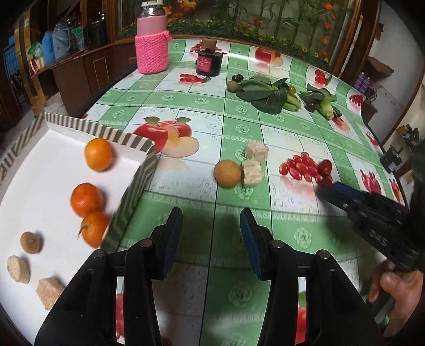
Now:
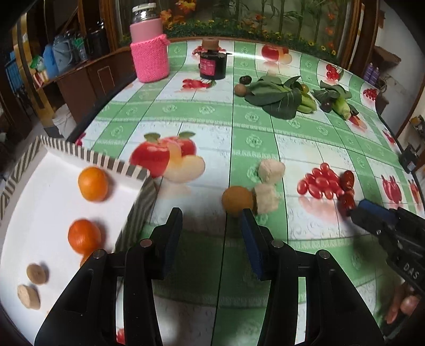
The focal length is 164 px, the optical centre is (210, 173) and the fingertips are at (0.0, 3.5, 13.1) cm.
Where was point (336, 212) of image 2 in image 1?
[315, 193]
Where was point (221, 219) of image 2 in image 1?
[212, 188]
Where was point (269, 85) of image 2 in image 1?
[259, 84]
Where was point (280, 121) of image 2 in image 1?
[266, 115]
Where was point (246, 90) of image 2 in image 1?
[238, 87]
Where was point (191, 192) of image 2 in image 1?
[186, 165]
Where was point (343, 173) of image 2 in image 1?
[322, 161]
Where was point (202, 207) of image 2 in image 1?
[196, 178]
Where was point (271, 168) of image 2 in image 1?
[256, 149]
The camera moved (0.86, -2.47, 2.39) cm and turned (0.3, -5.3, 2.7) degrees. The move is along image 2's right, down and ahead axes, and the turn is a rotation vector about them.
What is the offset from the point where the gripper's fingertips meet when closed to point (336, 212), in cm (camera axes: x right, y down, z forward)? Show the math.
Match in image 1: (315, 193)
Lens distortion: too large to triangulate
Depth ≈ 14.1 cm
Right of the camera ≈ 14.3 cm
Down from the camera ≈ 4.4 cm
From the fingertips = (right, down, depth) - fingertips = (14.3, 4.4, 14.1) - (0.0, 3.5, 13.1) = (14.3, 0.9, 1.0) cm
Between the fingers? no
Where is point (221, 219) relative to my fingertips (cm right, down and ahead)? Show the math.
Match in image 1: (212, 188)
Lens distortion: small
With the camera's turn undone = (212, 188) rotated by (-0.3, 5.3, -2.7) degrees = (228, 188)
Parallax in y = 188 - 219 = -31 px
Pixels from centre = 188 - 173 = 15 px
Depth = (focal length * move down - pixels from centre * move ahead) / parallax = (164 * (-2.47) - 15 * 2.39) / (-31) = (-405.08 - 35.85) / (-31) = -440.93 / (-31) = 14.2 cm
Right of the camera = (x - centre x) * depth / focal length = (221 - 210) * 14.2 / 164 = 1.0 cm
Down from the camera = (y - centre y) * depth / focal length = (219 - 173) * 14.2 / 164 = 4.0 cm
From the fingertips = (right, down, depth) - fingertips = (1.0, 4.0, 14.2) - (0.0, 3.5, 13.1) = (1.0, 0.5, 1.1) cm
Between the fingers? maybe
